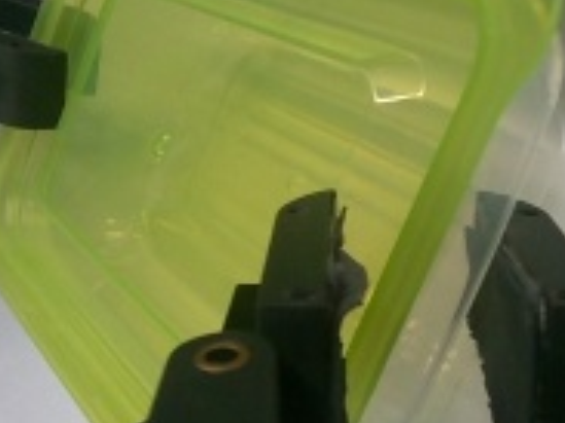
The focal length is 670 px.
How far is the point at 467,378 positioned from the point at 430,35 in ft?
0.288

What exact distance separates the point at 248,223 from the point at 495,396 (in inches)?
4.56

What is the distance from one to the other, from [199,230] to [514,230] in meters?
0.130

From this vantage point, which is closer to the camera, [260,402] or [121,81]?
[260,402]

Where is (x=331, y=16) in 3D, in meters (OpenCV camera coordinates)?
(0.014, -0.055, 0.189)

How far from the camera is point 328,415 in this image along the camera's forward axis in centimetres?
7.7

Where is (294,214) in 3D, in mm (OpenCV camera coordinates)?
(2, 0, 98)

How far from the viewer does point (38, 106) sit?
192 mm

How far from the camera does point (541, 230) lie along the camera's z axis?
0.088 m

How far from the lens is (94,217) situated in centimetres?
23.4

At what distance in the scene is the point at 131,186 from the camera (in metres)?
0.225

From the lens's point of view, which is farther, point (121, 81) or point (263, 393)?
point (121, 81)

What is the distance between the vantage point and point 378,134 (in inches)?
6.98

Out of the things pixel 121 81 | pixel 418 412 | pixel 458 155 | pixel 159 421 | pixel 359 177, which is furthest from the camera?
pixel 121 81

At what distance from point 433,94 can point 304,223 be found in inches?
3.46

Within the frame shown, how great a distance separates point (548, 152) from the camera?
0.485 feet

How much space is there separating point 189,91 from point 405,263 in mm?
138

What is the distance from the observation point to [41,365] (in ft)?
0.767

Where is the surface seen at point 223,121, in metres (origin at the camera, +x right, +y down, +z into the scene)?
(-0.017, -0.027, 0.209)

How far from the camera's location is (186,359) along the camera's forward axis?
0.238 ft

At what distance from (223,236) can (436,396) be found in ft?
0.268

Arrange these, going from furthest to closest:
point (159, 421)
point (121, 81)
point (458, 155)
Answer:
1. point (121, 81)
2. point (458, 155)
3. point (159, 421)

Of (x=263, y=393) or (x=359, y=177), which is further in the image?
(x=359, y=177)
